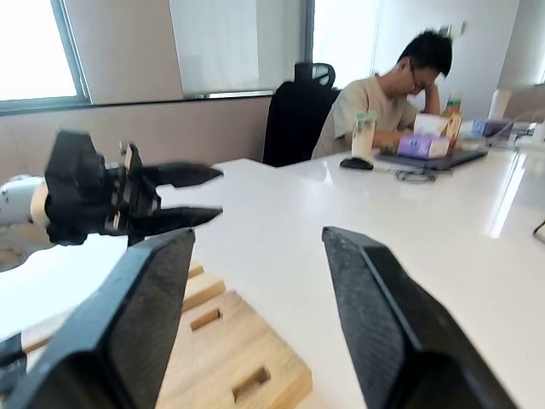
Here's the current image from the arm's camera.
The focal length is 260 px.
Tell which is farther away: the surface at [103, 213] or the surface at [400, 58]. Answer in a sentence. Checking the surface at [103, 213] against the surface at [400, 58], the farther from the camera turns out to be the surface at [400, 58].
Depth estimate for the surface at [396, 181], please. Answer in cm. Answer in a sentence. In this image, the depth of the surface at [396, 181] is roughly 72.5 cm.
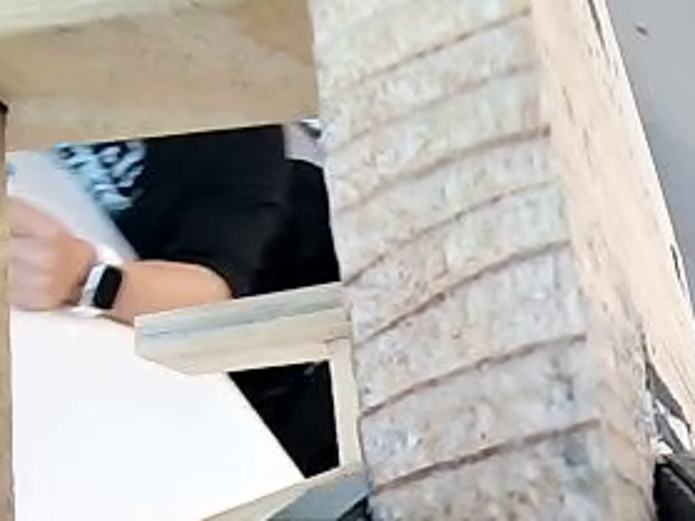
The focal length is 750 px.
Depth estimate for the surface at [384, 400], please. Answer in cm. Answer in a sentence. In this image, the depth of the surface at [384, 400] is roughly 8.2 cm.
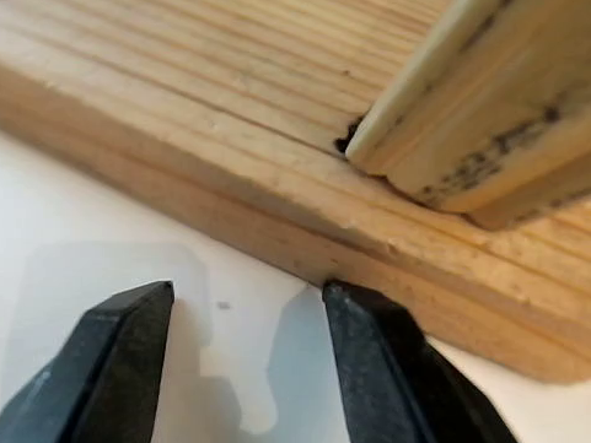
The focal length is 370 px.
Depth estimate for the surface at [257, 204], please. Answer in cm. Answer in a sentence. In this image, the depth of the surface at [257, 204] is roughly 9.7 cm.
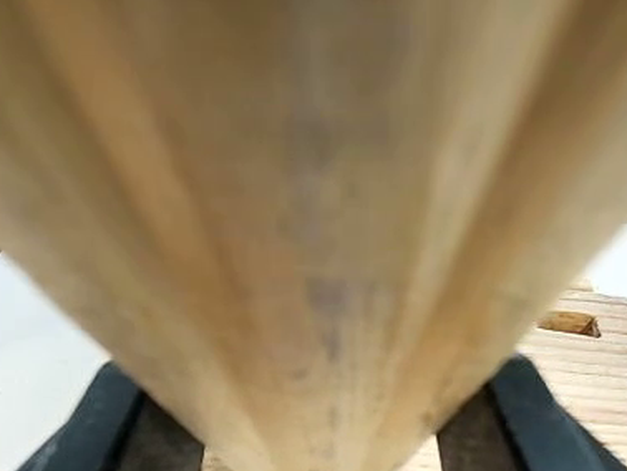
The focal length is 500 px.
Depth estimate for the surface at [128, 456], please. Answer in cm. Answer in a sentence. In this image, the depth of the surface at [128, 456] is roughly 5.9 cm.
